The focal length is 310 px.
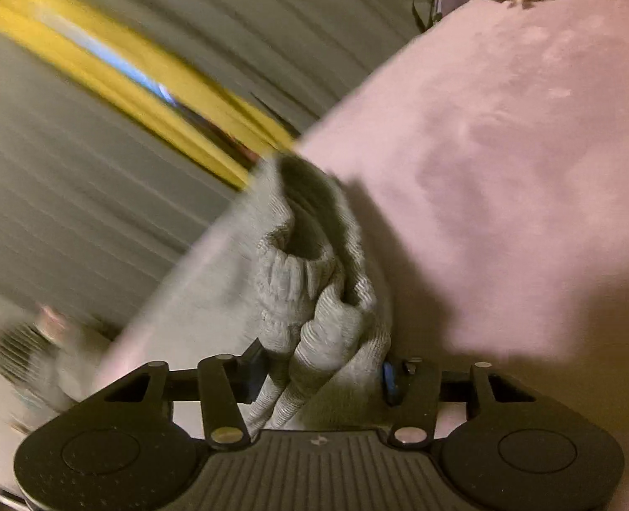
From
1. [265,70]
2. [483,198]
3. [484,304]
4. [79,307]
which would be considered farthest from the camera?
[79,307]

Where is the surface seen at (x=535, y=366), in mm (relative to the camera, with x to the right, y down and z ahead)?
(93, 46, 99)

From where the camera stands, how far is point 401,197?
21.2cm

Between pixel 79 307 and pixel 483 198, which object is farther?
pixel 79 307

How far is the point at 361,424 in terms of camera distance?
0.10 metres

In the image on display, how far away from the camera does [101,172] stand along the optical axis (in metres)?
1.04

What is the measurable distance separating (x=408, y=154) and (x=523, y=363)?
0.18 meters

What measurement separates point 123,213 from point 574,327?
1470 mm

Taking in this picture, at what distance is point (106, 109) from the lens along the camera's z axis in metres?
0.89

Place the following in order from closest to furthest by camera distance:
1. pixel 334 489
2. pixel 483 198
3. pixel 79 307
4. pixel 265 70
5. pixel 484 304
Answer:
pixel 334 489 → pixel 484 304 → pixel 483 198 → pixel 265 70 → pixel 79 307

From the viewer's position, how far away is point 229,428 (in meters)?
0.06

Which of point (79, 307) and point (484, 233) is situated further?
point (79, 307)

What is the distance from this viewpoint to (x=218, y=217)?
128.2 cm

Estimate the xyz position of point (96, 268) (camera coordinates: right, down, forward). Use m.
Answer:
(-1.134, 0.051, 1.314)

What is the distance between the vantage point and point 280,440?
2.13 inches

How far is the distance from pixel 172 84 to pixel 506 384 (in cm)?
119.7

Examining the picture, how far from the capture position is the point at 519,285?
0.407 feet

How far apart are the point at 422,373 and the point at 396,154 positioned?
20.1 centimetres

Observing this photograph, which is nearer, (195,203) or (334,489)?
(334,489)

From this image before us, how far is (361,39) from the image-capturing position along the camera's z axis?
887 millimetres

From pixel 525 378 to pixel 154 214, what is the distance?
1388mm

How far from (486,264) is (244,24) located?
1.09 metres

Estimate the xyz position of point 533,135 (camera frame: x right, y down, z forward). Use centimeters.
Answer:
(13.4, -7.7, 14.5)
